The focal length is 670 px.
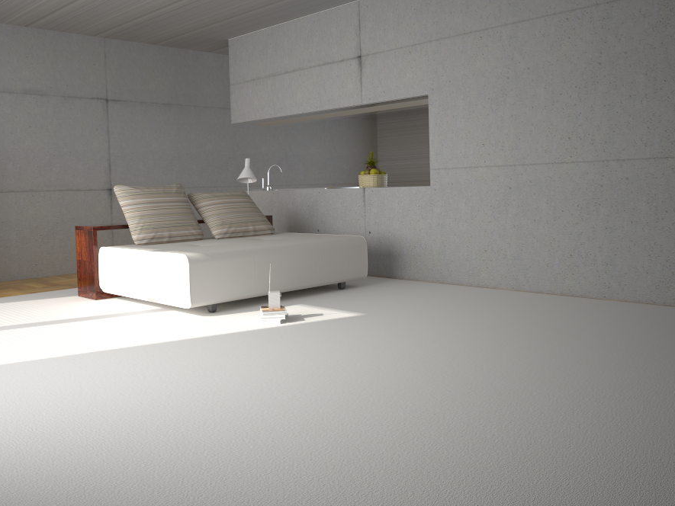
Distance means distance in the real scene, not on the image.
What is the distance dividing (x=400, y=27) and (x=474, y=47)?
3.25 ft

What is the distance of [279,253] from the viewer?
608cm

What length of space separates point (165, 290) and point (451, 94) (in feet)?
11.2

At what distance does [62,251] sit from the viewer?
28.5ft

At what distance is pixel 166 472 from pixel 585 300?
14.1 feet

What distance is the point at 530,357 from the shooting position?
4011mm

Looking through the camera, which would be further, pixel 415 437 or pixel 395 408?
pixel 395 408

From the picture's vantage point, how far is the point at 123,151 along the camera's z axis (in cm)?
921

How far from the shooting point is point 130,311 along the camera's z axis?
589 centimetres

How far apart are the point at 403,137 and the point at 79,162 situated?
19.6 ft

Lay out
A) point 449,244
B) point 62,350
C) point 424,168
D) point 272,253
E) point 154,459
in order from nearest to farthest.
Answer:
1. point 154,459
2. point 62,350
3. point 272,253
4. point 449,244
5. point 424,168

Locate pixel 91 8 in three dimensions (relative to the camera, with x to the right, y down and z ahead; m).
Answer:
(-2.80, -2.78, 7.47)

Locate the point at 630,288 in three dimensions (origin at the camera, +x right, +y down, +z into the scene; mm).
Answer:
(2436, 292, 5684)

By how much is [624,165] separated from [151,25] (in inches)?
231

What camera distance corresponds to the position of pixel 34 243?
843 cm

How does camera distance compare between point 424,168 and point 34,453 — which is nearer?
point 34,453

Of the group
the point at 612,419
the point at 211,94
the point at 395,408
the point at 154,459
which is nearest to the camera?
the point at 154,459

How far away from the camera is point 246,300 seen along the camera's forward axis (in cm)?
628

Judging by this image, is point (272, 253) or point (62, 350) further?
point (272, 253)

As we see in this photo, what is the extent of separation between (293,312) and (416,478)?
3.30 m

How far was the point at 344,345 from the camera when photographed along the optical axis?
14.5ft

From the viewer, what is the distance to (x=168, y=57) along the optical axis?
9.61 meters

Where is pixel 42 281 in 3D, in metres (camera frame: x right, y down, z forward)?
(-3.55, 0.34, 8.08)
